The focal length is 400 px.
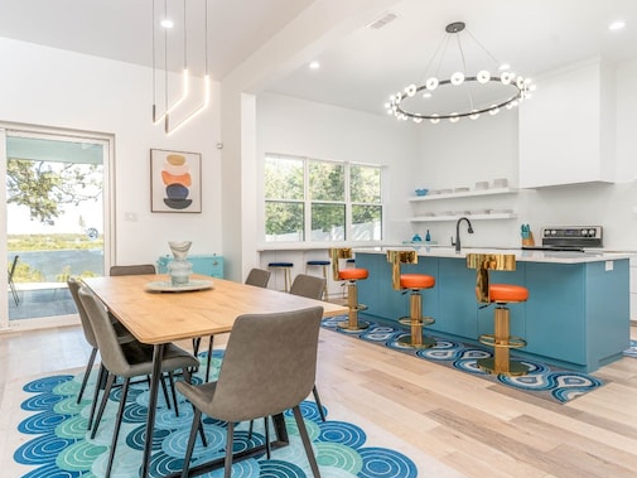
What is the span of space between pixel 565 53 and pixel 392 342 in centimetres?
404

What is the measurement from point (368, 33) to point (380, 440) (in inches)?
153

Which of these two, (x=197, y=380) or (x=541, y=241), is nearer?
(x=197, y=380)

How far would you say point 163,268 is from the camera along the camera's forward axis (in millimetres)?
5049

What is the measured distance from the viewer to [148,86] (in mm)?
5079

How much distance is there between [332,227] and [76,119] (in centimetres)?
413

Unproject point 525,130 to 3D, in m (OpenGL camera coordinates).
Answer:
(2.88, 1.52, -5.84)

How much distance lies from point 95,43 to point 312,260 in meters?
4.11

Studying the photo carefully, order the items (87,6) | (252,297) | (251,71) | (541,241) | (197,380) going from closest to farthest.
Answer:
(252,297) < (197,380) < (87,6) < (251,71) < (541,241)

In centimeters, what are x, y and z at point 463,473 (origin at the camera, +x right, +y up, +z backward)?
(65, -106, -188)

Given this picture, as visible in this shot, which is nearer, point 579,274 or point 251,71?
point 579,274

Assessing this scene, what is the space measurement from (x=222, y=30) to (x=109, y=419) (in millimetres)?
3829

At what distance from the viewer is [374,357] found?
3588mm

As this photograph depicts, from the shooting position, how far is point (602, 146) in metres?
5.15

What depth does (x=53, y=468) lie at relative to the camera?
5.99 feet

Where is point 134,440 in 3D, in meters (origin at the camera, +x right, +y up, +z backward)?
(-0.99, -1.08, -2.10)

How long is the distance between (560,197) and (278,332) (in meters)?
5.84

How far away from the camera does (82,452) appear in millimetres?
1969

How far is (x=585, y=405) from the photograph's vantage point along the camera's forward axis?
2.64 metres

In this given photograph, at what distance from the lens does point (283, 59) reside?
14.0ft

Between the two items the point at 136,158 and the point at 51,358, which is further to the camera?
the point at 136,158

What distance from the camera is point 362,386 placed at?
9.56ft

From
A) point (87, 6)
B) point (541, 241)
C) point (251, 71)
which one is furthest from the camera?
point (541, 241)
